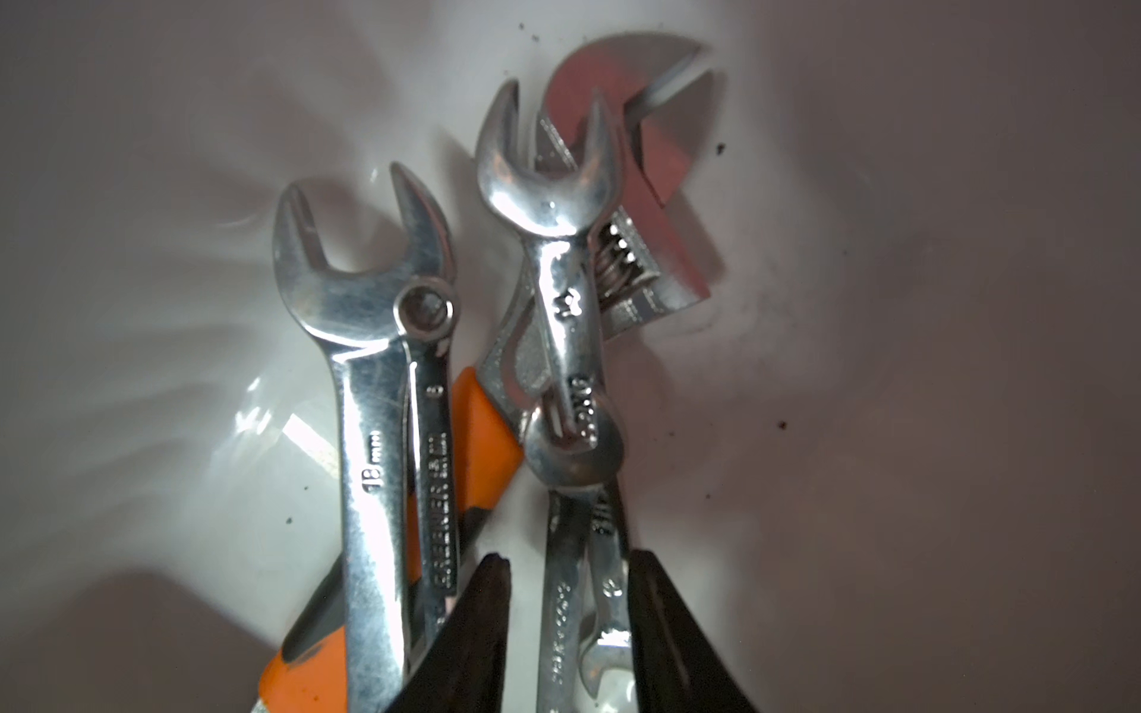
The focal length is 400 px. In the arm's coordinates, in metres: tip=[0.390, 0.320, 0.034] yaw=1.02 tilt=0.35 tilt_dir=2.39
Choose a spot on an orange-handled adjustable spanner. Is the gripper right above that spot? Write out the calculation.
Orange-handled adjustable spanner: pixel (655, 201)
Spot straight below the gripper: (563, 554)
Offset right in the picture ≈ 0.021 m
Offset up in the picture ≈ 0.083 m
Picture right, in the arm's axes = (cos(yaw), sin(yaw)) = (cos(1.02), sin(1.02)) = (0.523, 0.852)
Picture up, in the arm's axes = (-sin(yaw), cos(yaw)) = (-0.852, 0.523)
Move = offset right × picture right + offset up × picture up = 0.021 × (0.523, 0.852) + 0.083 × (-0.852, 0.523) = (-0.060, 0.061) m
Target = tip + move = (0.390, 0.320) + (-0.060, 0.061) = (0.330, 0.381) m
Length of the move = √((-0.060)² + 0.061²) = 0.086 m
Lined up (within 0.02 m)? 0.086 ≥ 0.02, so no
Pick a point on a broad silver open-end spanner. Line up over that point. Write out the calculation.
Broad silver open-end spanner: pixel (371, 431)
Spot straight below the gripper: (563, 554)
Offset right in the picture ≈ -0.043 m
Offset up in the picture ≈ 0.034 m
Picture right, in the arm's axes = (cos(yaw), sin(yaw)) = (cos(1.02), sin(1.02)) = (0.523, 0.852)
Picture up, in the arm's axes = (-sin(yaw), cos(yaw)) = (-0.852, 0.523)
Move = offset right × picture right + offset up × picture up = -0.043 × (0.523, 0.852) + 0.034 × (-0.852, 0.523) = (-0.051, -0.019) m
Target = tip + move = (0.390, 0.320) + (-0.051, -0.019) = (0.339, 0.301) m
Length of the move = √((-0.051)² + (-0.019)²) = 0.054 m
Lined up to begin with (within 0.02 m)? 0.054 ≥ 0.02, so no
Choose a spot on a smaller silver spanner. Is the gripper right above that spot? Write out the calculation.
Smaller silver spanner: pixel (608, 624)
Spot straight below the gripper: (563, 554)
Offset right in the picture ≈ 0.013 m
Offset up in the picture ≈ -0.020 m
Picture right, in the arm's axes = (cos(yaw), sin(yaw)) = (cos(1.02), sin(1.02)) = (0.523, 0.852)
Picture up, in the arm's axes = (-sin(yaw), cos(yaw)) = (-0.852, 0.523)
Move = offset right × picture right + offset up × picture up = 0.013 × (0.523, 0.852) + (-0.020) × (-0.852, 0.523) = (0.024, 0.001) m
Target = tip + move = (0.390, 0.320) + (0.024, 0.001) = (0.414, 0.321) m
Length of the move = √(0.024² + 0.001²) = 0.024 m
Lined up (within 0.02 m)? 0.024 ≥ 0.02, so no
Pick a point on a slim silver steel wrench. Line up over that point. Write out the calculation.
Slim silver steel wrench: pixel (566, 592)
Spot straight below the gripper: (563, 554)
Offset right in the picture ≈ 0.001 m
Offset up in the picture ≈ -0.010 m
Picture right, in the arm's axes = (cos(yaw), sin(yaw)) = (cos(1.02), sin(1.02)) = (0.523, 0.852)
Picture up, in the arm's axes = (-sin(yaw), cos(yaw)) = (-0.852, 0.523)
Move = offset right × picture right + offset up × picture up = 0.001 × (0.523, 0.852) + (-0.010) × (-0.852, 0.523) = (0.009, -0.004) m
Target = tip + move = (0.390, 0.320) + (0.009, -0.004) = (0.399, 0.316) m
Length of the move = √(0.009² + (-0.004)²) = 0.010 m
Lined up to begin with (within 0.02 m)? 0.010 < 0.02, so yes
